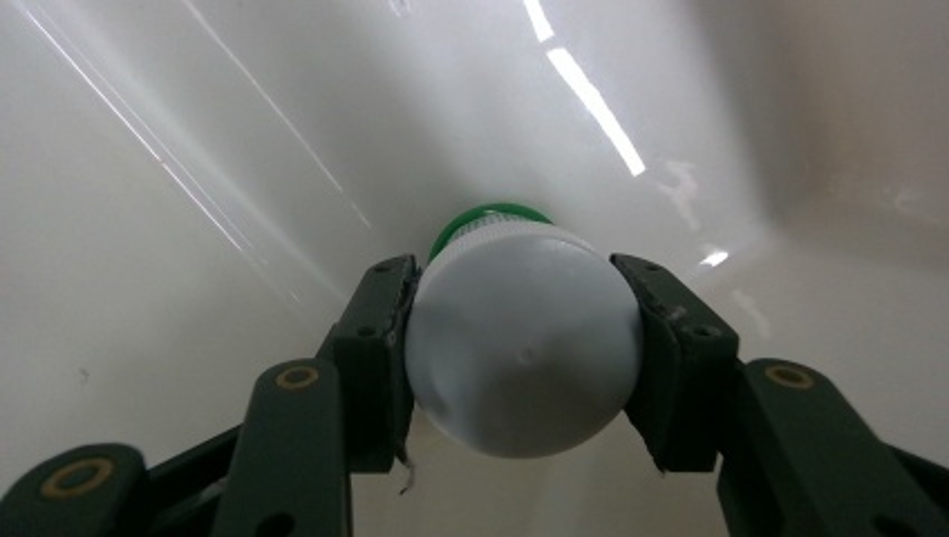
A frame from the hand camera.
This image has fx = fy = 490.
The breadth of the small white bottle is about 1.6 inches.
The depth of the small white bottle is 3.2 inches.
